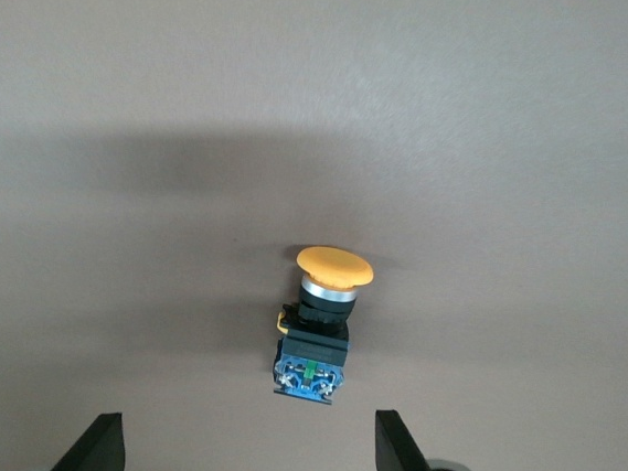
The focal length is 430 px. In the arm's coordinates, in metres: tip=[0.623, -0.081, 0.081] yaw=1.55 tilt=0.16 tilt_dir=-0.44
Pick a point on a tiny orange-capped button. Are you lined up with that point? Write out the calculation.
Tiny orange-capped button: at (337, 269)
Going straight down, the gripper lands at: (266, 327)
Gap right in the image ≈ 0.037 m
Gap up in the image ≈ 0.043 m
Image right, in the arm's axes = (cos(yaw), sin(yaw)) = (cos(1.55), sin(1.55)) = (0.021, 1.000)
Image up, in the arm's axes = (-sin(yaw), cos(yaw)) = (-1.000, 0.021)
Move = gap right × image right + gap up × image up = 0.037 × (0.021, 1.000) + 0.043 × (-1.000, 0.021) = (-0.042, 0.038) m
Target = tip + move = (0.623, -0.081) + (-0.042, 0.038) = (0.581, -0.043) m
Length of the move = √((-0.042)² + 0.038²) = 0.057 m
Lined up (within 0.02 m)? 0.057 ≥ 0.02, so no
